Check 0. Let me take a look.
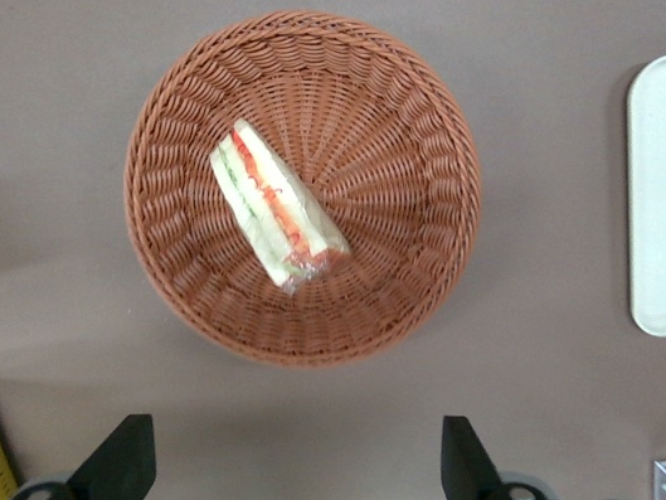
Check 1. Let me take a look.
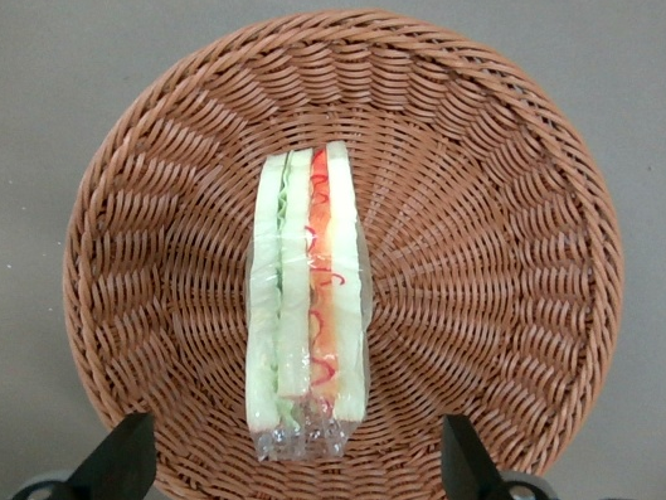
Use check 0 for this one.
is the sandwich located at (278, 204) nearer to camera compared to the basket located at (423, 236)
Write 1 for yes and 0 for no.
1

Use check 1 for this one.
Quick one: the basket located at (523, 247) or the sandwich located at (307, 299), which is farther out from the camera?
the basket

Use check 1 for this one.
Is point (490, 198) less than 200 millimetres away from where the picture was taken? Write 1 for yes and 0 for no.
0

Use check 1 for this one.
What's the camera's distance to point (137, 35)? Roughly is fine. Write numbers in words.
two hundred ninety millimetres

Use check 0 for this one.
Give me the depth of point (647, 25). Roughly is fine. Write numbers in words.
four hundred nineteen millimetres

